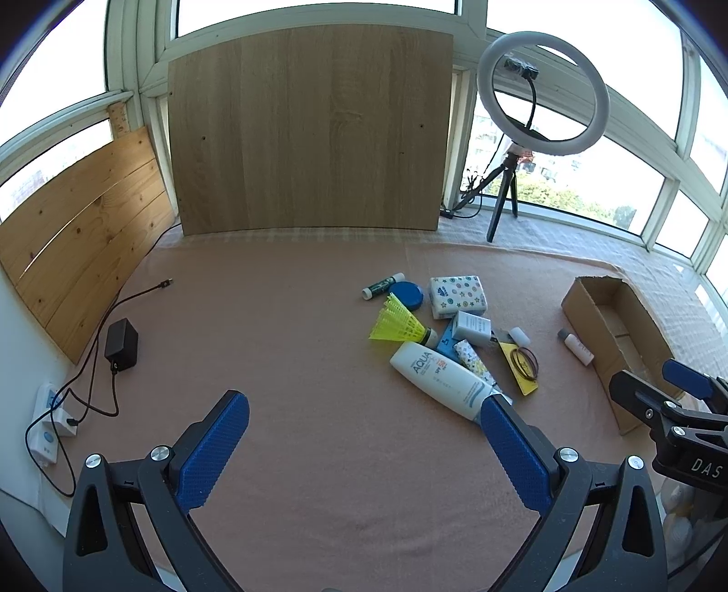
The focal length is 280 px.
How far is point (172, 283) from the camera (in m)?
0.41
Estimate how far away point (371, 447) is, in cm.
25.7
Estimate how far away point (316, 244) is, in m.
0.49
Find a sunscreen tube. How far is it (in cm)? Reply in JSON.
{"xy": [433, 373], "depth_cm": 28.9}
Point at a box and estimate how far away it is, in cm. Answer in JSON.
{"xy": [605, 323], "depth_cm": 29.1}
